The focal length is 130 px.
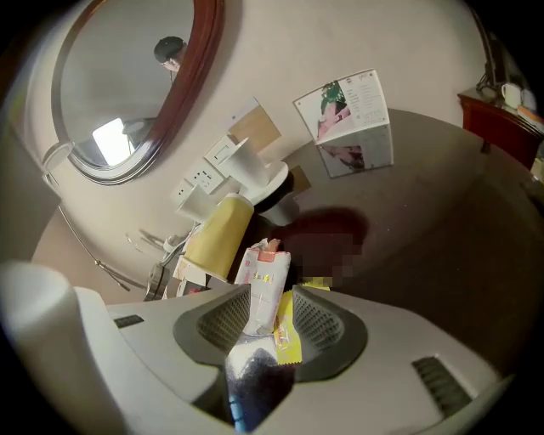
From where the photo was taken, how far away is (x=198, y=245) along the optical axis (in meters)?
0.160

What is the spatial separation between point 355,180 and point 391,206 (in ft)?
0.198

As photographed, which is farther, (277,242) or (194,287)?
(194,287)

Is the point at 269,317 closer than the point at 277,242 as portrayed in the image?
Yes

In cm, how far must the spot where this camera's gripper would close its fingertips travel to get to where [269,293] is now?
2.3

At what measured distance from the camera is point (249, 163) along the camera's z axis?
22.5cm

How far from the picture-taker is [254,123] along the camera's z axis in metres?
0.274

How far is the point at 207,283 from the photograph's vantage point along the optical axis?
0.205m

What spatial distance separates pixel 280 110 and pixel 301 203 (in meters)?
0.256

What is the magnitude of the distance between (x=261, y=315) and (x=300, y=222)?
11.7 centimetres

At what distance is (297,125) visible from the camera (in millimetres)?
284

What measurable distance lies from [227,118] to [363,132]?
309mm

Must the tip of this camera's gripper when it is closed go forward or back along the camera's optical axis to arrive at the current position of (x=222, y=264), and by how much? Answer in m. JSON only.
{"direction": "forward", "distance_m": 0.045}

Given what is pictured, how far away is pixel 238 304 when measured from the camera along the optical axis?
0.078m

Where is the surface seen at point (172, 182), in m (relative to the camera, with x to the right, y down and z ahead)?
(-0.319, -0.119, 0.338)

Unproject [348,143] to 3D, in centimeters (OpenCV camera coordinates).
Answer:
(14.5, -14.7, 20.4)

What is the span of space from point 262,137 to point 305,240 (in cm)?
29.2

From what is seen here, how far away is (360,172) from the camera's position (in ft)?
0.497

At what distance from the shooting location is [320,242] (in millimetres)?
132

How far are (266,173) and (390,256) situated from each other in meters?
0.247

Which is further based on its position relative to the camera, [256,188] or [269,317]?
[256,188]

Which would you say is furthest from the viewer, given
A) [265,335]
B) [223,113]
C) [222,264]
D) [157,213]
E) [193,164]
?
[157,213]

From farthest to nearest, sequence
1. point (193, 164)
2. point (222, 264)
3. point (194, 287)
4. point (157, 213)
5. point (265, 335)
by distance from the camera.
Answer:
1. point (157, 213)
2. point (193, 164)
3. point (194, 287)
4. point (222, 264)
5. point (265, 335)

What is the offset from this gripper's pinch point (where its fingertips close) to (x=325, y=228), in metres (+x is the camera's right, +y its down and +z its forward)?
(0.066, -0.043, 0.032)

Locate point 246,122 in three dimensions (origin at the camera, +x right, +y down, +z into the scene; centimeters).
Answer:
(-6.8, -24.1, 27.0)

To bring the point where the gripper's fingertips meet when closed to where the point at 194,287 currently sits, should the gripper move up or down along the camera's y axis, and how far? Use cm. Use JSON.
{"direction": "down", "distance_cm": 6.3}

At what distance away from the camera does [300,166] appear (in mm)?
253
